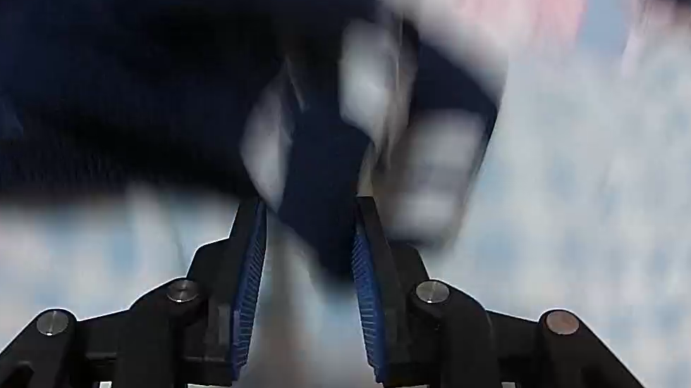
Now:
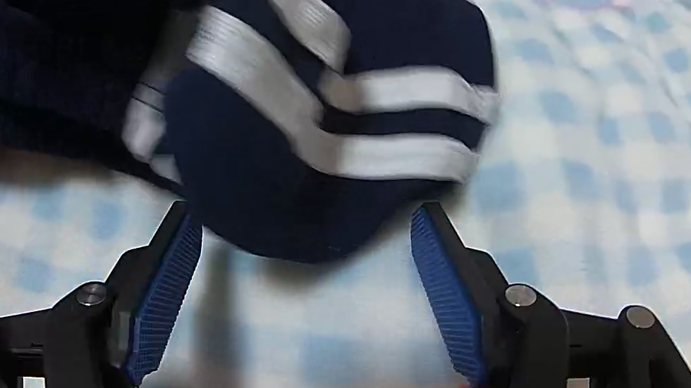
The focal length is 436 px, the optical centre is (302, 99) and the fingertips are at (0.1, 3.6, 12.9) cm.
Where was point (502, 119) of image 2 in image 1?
[510, 167]
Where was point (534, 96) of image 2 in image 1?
[542, 147]
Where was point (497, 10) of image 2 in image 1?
[514, 50]
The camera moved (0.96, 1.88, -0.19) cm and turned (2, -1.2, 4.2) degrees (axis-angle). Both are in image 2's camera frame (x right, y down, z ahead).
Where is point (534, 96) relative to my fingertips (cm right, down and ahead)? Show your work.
Same point in image 1: (542, 147)
Lens distortion: too large to triangulate
Estimated depth ≈ 15.2 cm
Right of the camera ≈ 9.0 cm
Down from the camera ≈ -0.1 cm
Offset = (right, down, depth) − fingertips = (9.0, -0.1, 15.2) − (0.1, 3.6, 12.9) = (8.9, -3.7, 2.3) cm
Would the fingertips close on that exact spot? no
